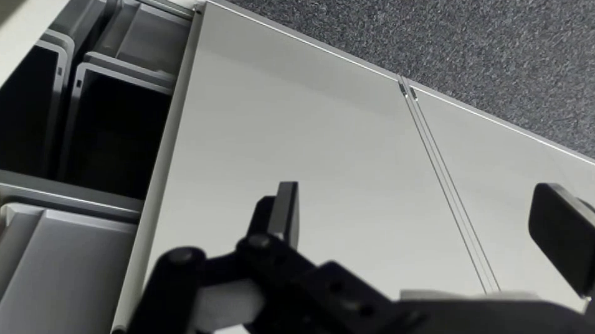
[request] Please report the distance between the lens and the spot at pixel 5,3. Answer in centimetres. Just the number.
[reply] 22.5
[request] what is distance between the spot at pixel 336,202 and the spot at pixel 5,3
Answer in centimetres. Just the number.
[reply] 64.0
[request] From where this photo was taken, how far away is the spot at pixel 166,2? Answer in centimetres. Just the number.
[reply] 109.7
[request] Depth estimate for the spot at pixel 453,275, please. Answer in centimetres. Just the number.
[reply] 80.8
